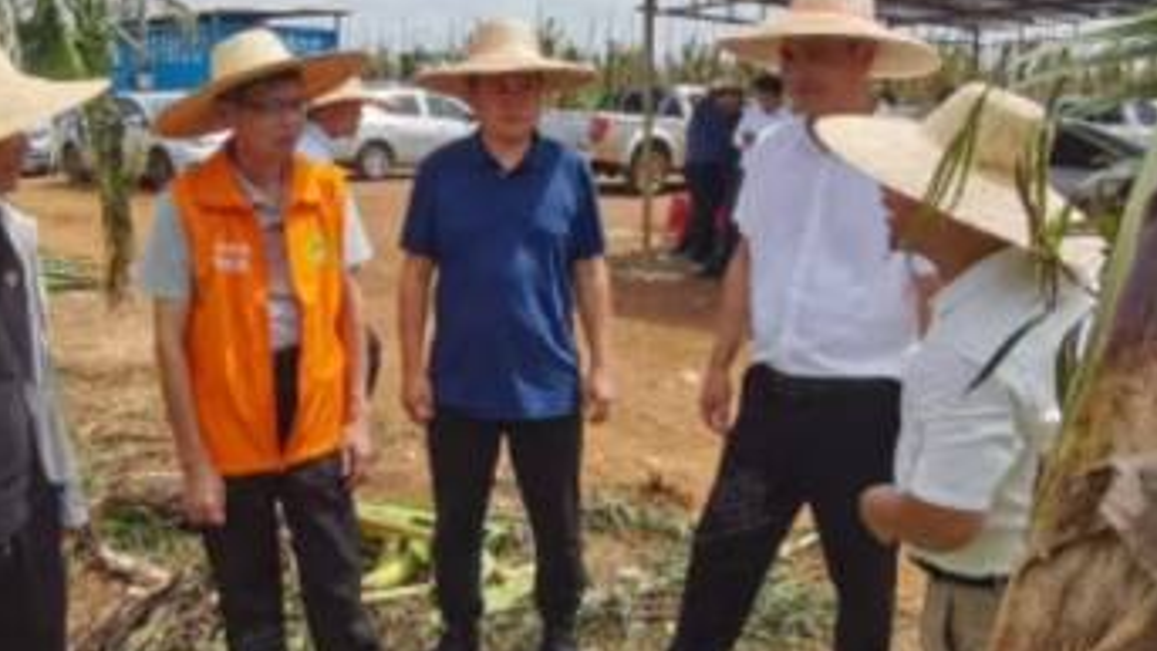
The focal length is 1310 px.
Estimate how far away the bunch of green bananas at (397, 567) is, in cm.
452.0
